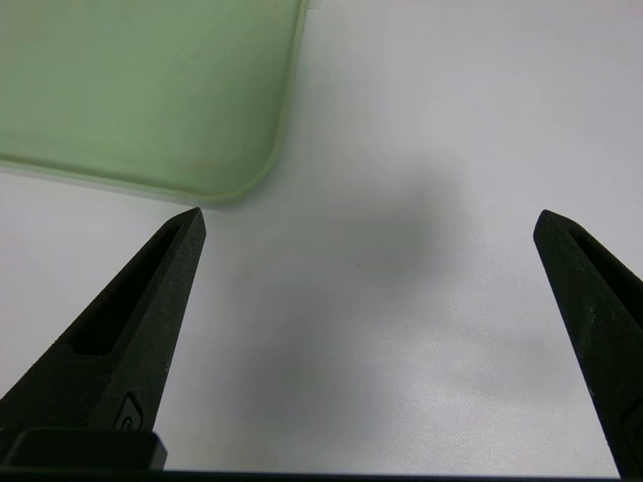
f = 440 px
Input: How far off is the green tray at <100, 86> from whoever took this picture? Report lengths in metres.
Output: 0.238 m
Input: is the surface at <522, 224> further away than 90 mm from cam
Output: yes
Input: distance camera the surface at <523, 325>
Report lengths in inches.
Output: 8.2 in
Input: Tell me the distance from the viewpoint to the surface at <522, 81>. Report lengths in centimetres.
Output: 21.5 cm
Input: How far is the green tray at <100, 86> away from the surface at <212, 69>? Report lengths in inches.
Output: 2.5 in
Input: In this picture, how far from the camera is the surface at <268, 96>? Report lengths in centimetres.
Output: 22.8 cm
